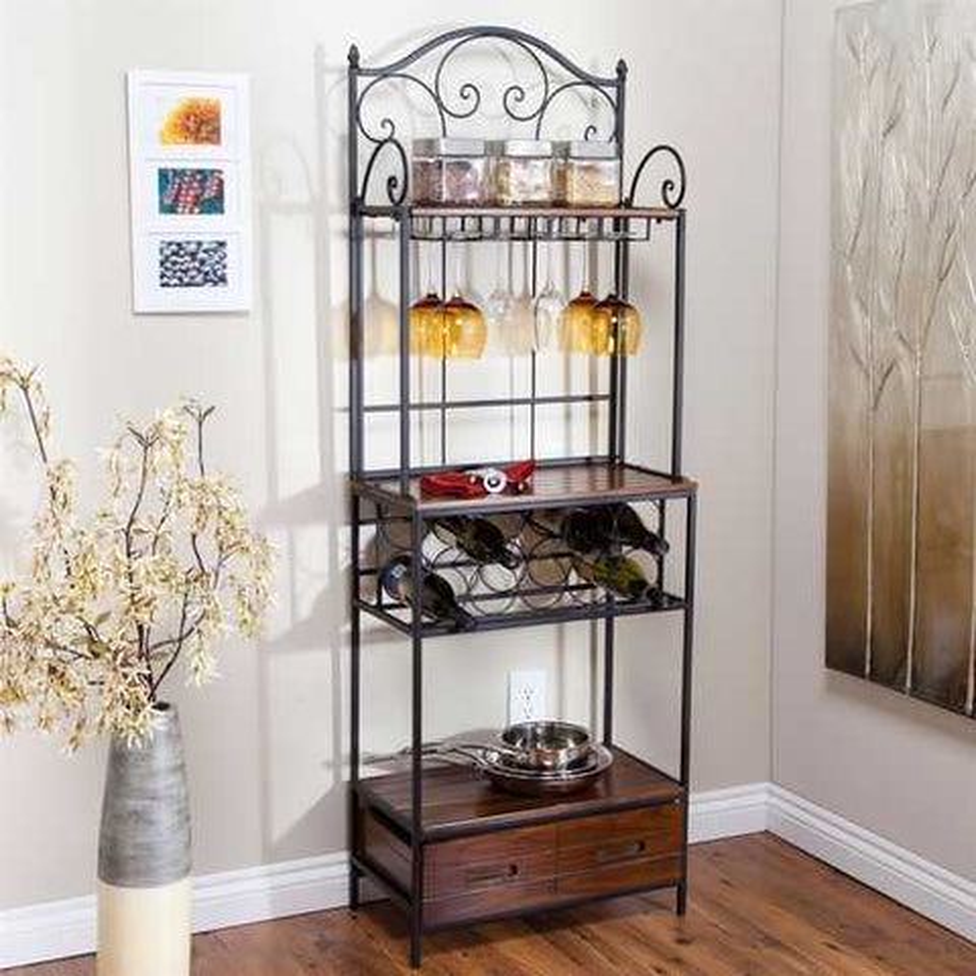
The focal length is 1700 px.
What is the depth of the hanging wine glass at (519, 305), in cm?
339.1
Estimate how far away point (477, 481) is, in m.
3.189
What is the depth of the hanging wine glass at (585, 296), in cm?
337.5
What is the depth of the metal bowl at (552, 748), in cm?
343.8
